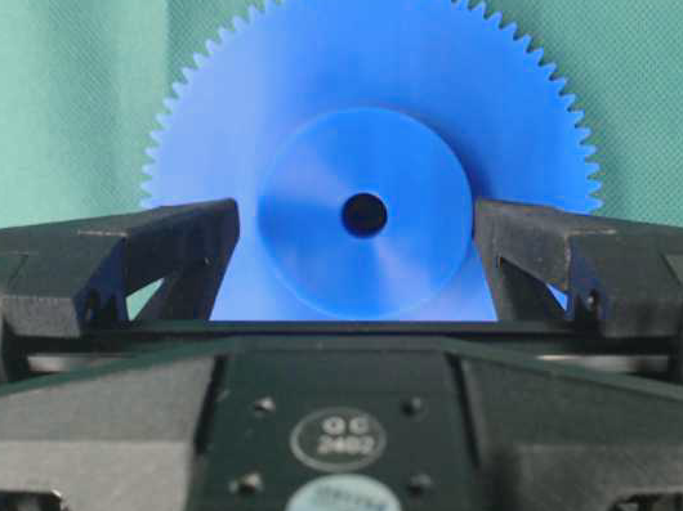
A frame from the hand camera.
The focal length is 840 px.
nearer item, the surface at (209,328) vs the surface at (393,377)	The surface at (393,377)
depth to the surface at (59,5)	0.225 meters
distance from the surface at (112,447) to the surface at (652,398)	0.061 meters
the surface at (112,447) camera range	0.089 meters
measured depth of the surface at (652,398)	0.097 meters
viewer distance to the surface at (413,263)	0.214 meters
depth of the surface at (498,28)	0.210 meters
